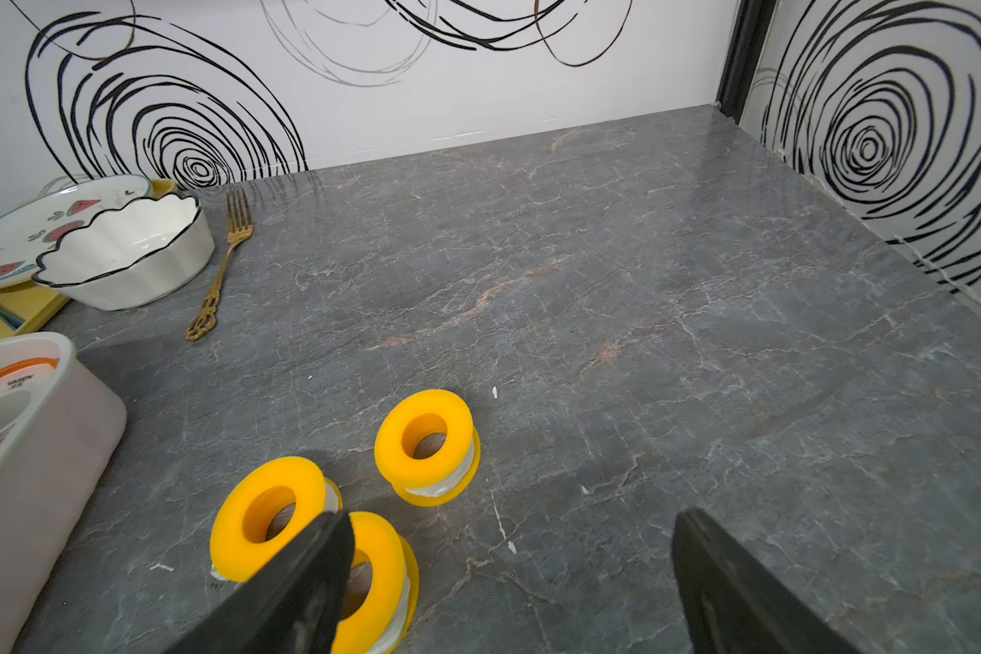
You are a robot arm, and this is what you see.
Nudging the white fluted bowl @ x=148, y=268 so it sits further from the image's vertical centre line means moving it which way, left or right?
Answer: Left
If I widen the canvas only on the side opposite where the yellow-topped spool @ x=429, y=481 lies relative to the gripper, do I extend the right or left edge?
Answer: Right
